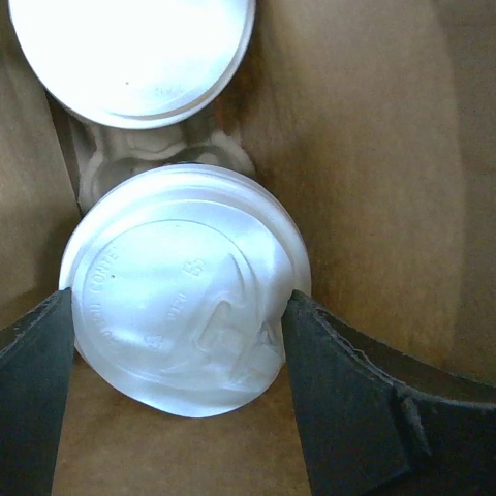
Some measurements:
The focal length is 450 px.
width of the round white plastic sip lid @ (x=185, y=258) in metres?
0.072
